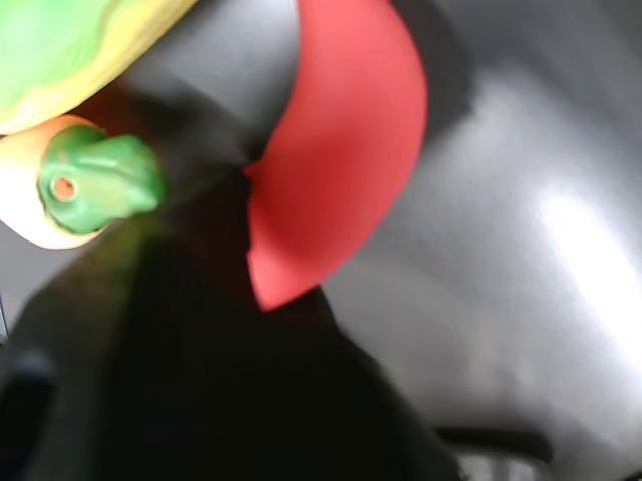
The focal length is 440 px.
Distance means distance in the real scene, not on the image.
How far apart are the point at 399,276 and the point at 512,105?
0.214 feet

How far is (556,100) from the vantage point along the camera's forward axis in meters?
0.088

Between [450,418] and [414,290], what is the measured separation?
9.7 cm

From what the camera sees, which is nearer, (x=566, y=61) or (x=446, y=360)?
(x=566, y=61)

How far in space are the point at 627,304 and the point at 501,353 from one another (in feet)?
0.188

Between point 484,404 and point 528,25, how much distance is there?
0.544ft

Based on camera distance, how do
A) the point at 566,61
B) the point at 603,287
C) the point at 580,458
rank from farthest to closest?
the point at 580,458 → the point at 603,287 → the point at 566,61

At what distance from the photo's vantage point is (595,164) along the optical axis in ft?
0.314

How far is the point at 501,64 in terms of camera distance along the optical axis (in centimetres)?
8.7

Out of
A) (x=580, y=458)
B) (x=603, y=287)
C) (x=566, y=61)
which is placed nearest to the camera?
(x=566, y=61)

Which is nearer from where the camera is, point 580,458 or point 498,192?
point 498,192

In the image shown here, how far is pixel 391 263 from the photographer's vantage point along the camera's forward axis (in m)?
0.132

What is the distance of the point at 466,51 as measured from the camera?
8.7cm

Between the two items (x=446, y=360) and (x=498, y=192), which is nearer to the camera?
(x=498, y=192)

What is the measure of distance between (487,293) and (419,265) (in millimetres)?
27

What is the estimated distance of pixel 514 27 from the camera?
0.262ft

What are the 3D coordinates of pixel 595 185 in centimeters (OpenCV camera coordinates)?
(8.1, -1.6, 9.9)

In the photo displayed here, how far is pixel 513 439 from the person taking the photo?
0.202 meters

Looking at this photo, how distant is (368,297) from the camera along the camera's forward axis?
14.4cm

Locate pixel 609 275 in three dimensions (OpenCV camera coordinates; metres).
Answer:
(0.103, 0.011, 0.118)

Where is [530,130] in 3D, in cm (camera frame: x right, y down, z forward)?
(5.6, -2.9, 9.5)

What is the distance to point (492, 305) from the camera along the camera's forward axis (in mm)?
137

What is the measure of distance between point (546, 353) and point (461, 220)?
0.079 m
